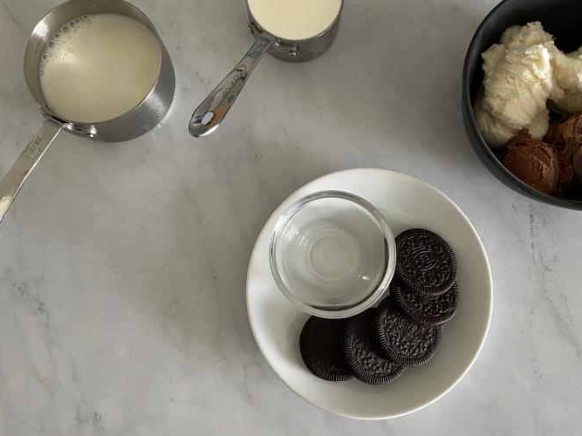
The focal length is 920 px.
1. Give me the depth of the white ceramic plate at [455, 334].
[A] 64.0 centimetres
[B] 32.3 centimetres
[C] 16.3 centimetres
[A] 64.0 centimetres
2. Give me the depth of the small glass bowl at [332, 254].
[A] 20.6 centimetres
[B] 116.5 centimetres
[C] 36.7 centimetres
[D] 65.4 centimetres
[D] 65.4 centimetres
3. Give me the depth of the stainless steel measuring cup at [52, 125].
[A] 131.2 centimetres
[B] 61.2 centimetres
[B] 61.2 centimetres
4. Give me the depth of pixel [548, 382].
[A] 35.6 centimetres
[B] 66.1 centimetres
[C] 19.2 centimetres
[B] 66.1 centimetres
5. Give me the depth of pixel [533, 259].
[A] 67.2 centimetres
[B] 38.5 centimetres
[A] 67.2 centimetres
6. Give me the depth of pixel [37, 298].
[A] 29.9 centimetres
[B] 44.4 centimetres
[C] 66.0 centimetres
[C] 66.0 centimetres
